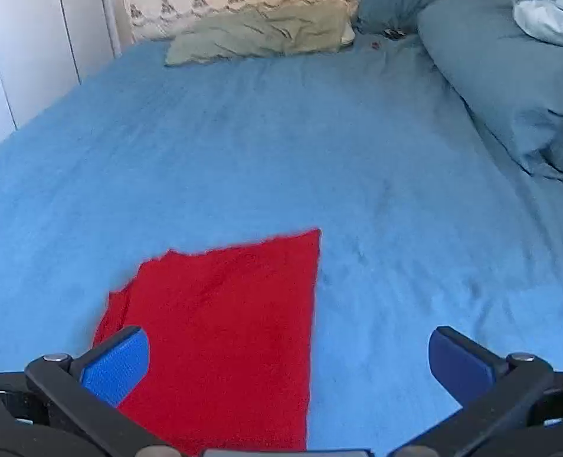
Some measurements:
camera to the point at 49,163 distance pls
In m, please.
0.919 m.
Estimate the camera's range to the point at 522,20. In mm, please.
761 mm.
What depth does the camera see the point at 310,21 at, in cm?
142.3 cm.
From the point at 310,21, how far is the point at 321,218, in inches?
41.7 in.
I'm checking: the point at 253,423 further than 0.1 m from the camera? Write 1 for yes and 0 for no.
1
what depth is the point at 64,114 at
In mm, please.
1196 mm.
